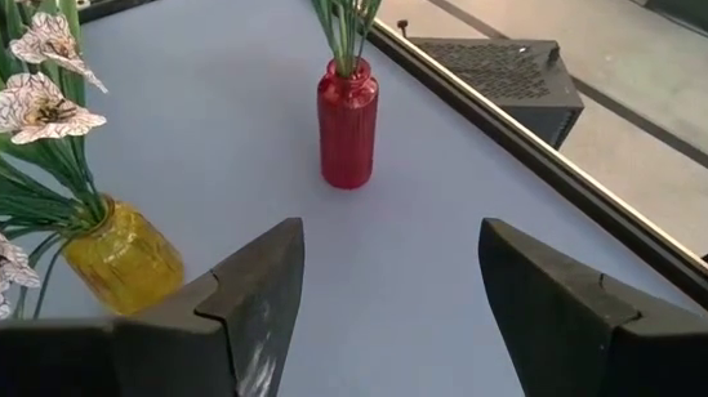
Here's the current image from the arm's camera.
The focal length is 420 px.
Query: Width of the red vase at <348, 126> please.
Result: 0.049 m.
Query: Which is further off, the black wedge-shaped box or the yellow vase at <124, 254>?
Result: The black wedge-shaped box.
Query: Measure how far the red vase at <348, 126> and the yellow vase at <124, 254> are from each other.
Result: 0.195 m.
